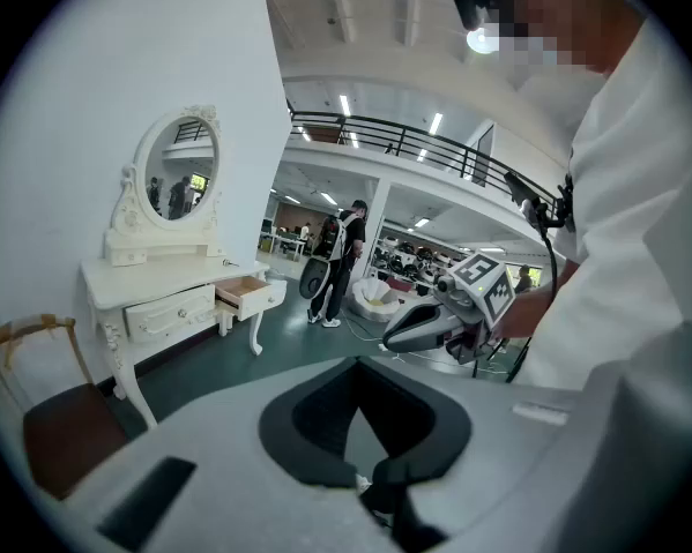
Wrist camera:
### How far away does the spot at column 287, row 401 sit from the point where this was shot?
Approx. 6 cm

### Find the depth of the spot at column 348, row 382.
Approx. 9 cm

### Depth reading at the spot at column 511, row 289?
Approx. 18 cm

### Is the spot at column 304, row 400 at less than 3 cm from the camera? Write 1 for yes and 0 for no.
0

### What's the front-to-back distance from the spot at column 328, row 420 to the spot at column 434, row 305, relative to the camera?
Approx. 15 cm

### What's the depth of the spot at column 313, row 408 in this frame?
Approx. 7 cm

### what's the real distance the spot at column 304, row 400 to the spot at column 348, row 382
Approx. 3 cm

